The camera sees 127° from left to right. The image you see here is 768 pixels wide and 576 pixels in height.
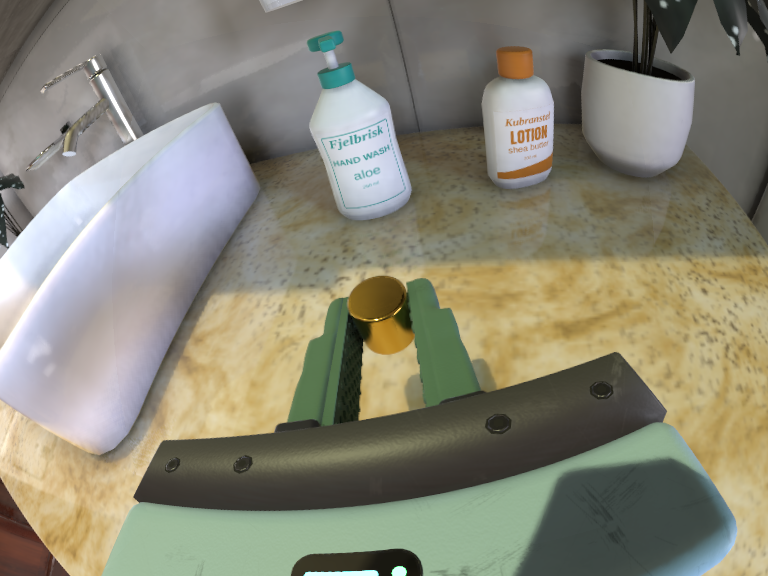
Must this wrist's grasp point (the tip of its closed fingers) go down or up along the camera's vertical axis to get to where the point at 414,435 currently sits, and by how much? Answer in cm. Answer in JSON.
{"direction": "down", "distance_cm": 1.8}

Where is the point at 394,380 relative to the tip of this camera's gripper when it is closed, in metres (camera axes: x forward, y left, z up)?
(0.052, -0.006, -0.047)

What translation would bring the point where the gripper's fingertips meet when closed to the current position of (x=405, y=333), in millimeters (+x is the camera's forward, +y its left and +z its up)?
(-15, -9, -10)

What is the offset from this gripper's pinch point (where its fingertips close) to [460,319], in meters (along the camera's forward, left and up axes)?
(0.069, -0.050, -0.012)

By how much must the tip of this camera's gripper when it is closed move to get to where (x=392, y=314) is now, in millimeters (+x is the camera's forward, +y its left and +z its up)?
(-26, -3, -1)

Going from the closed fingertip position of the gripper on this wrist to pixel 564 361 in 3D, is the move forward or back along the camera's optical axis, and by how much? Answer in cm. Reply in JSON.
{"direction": "forward", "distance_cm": 3.1}

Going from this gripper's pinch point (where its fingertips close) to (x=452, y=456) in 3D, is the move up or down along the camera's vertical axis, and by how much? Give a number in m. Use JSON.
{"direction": "down", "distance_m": 0.019}

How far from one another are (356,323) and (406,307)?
0.020 meters

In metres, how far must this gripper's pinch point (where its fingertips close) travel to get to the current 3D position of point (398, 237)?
0.148

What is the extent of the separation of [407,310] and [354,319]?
0.021 meters

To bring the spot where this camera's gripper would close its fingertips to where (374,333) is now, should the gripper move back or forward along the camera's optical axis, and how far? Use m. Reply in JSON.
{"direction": "back", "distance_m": 0.020}

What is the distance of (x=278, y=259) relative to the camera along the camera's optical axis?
311mm

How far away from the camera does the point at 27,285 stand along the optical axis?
1.309 feet

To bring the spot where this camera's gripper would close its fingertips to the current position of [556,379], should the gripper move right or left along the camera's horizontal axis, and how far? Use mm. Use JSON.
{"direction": "right", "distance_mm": 33}

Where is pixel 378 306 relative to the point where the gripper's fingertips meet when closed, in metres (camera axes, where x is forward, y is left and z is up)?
(-0.022, 0.002, 0.002)

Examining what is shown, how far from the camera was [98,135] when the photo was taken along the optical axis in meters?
0.466

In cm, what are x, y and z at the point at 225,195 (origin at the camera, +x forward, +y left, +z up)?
(34.6, 17.5, 10.2)

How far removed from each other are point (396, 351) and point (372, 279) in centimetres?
3.1

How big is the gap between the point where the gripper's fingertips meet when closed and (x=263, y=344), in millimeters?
135

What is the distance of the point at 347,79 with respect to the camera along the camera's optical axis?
0.752ft
